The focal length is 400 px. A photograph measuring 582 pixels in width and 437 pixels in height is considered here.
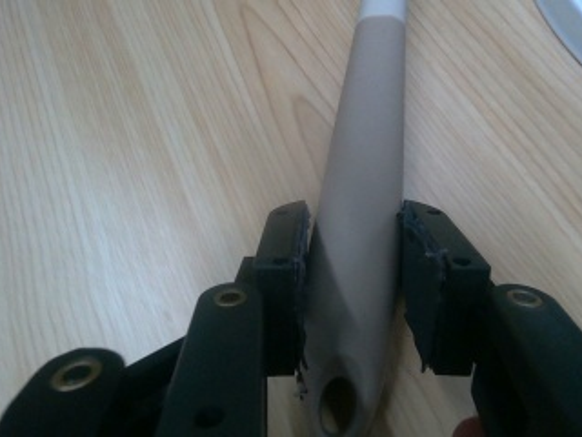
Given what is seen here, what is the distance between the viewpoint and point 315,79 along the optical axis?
0.452 ft

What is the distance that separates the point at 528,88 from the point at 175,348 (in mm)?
141

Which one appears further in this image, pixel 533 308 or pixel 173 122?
pixel 173 122

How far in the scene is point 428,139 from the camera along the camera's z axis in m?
0.13

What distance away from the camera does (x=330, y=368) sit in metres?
0.08

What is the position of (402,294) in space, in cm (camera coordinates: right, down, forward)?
(2.6, 1.8, 9.1)

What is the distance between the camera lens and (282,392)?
89 millimetres

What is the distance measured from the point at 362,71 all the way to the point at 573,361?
88 mm

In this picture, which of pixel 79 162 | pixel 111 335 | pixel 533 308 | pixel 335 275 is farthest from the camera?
pixel 79 162

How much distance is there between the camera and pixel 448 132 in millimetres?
128

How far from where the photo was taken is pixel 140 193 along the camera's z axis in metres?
0.12

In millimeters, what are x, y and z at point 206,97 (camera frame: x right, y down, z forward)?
(-28, -41, 136)

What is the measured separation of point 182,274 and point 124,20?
0.10 meters

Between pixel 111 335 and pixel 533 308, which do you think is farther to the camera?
pixel 111 335

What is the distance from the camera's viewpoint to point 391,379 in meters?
0.10

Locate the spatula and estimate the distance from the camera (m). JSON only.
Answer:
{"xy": [364, 192], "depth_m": 0.092}

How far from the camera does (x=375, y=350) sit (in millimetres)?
79

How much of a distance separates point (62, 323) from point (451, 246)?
0.329 ft
